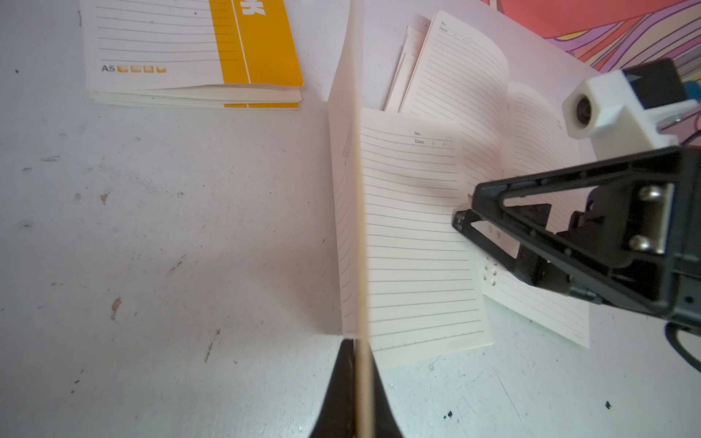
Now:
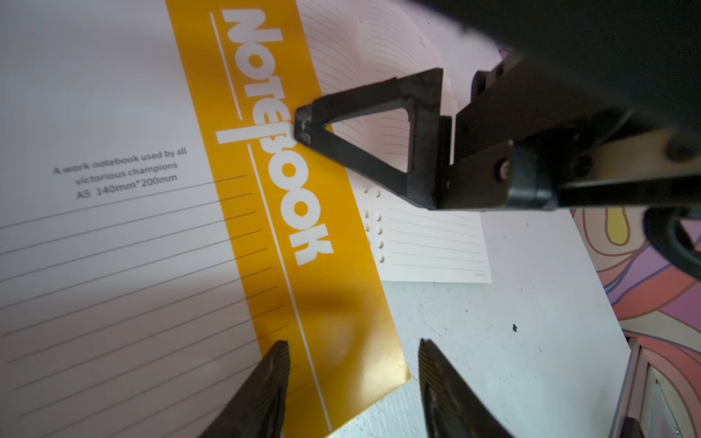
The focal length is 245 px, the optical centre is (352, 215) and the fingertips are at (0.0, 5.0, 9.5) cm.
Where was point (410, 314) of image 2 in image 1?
[506, 335]
